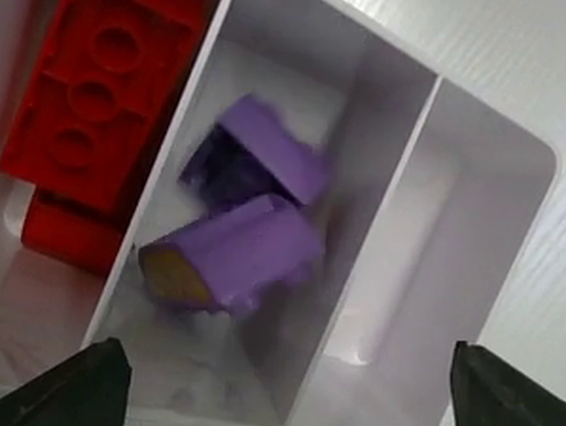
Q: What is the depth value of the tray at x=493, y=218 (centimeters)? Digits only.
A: 22.2
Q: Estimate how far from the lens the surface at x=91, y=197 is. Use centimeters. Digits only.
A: 21.1
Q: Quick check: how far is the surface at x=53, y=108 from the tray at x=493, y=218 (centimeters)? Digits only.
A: 12.9
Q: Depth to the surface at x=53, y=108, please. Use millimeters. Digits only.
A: 200
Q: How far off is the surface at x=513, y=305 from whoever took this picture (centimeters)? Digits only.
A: 27.2
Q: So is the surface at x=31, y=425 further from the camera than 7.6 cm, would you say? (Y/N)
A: Y
